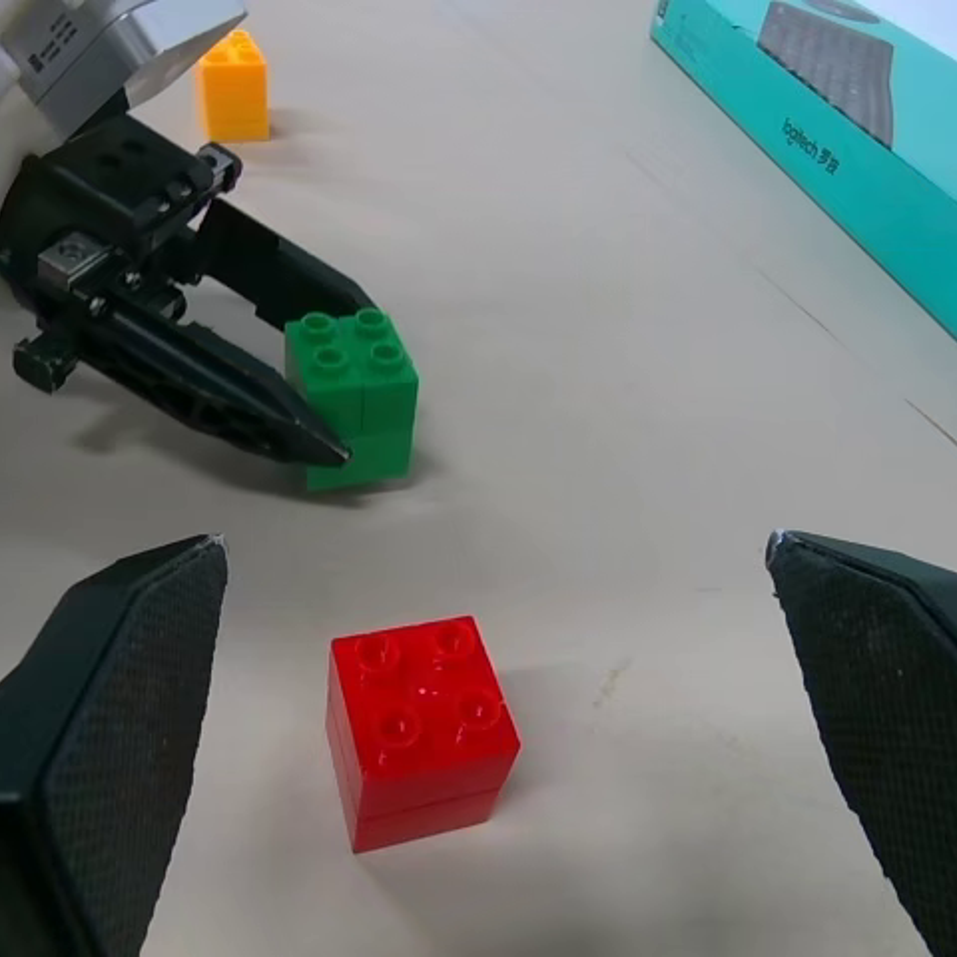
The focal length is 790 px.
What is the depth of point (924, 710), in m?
0.072
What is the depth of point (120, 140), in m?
0.203
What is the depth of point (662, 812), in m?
0.170
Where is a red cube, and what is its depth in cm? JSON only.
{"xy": [423, 738], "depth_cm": 14.3}
